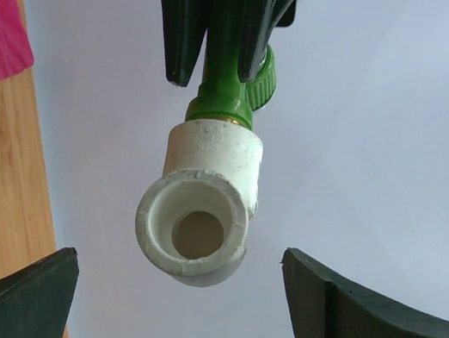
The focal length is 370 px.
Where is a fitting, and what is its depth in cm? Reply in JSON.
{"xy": [197, 207], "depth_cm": 13.2}
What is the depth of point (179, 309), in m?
0.750
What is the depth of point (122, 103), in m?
0.723
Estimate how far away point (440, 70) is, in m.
0.729
